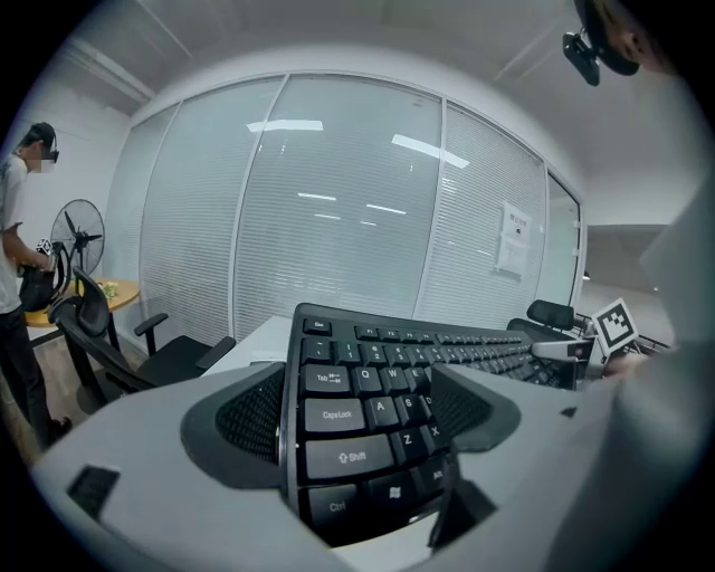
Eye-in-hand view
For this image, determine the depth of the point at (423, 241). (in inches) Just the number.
34.4
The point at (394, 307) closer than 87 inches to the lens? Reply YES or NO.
YES
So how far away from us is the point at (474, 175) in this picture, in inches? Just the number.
32.4
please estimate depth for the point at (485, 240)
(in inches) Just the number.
35.2
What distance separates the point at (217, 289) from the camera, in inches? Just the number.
32.6
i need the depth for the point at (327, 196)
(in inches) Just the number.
31.6
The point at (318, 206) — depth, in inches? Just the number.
31.8
